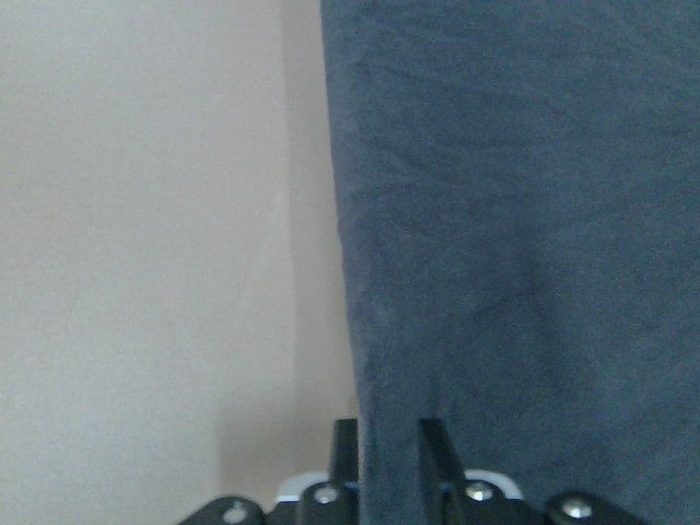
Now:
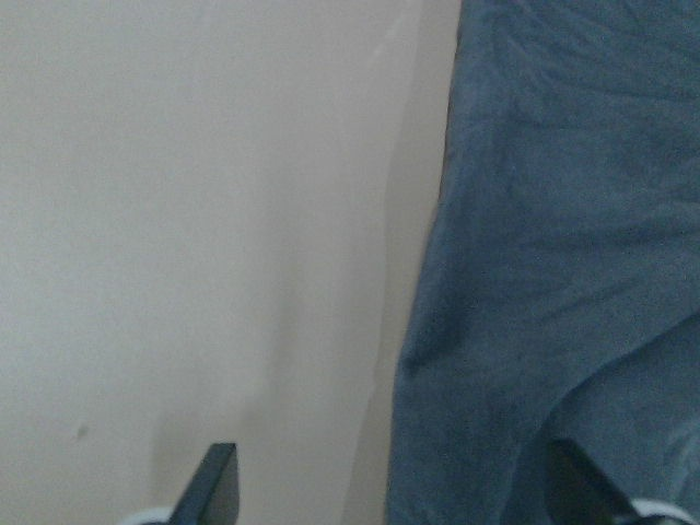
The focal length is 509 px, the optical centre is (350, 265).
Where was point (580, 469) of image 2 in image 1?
on the gripper
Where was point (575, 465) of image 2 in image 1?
on the gripper
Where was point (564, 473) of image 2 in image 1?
on the gripper
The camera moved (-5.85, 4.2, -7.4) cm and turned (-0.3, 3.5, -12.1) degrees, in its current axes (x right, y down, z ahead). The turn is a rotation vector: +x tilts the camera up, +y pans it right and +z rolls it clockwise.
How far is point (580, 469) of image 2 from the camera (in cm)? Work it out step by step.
Same point in image 1: it moves with the camera, so can't triangulate
Depth by eye ≈ 12.5 cm
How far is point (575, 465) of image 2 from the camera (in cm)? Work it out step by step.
Same point in image 1: it moves with the camera, so can't triangulate
Depth by eye ≈ 12.8 cm
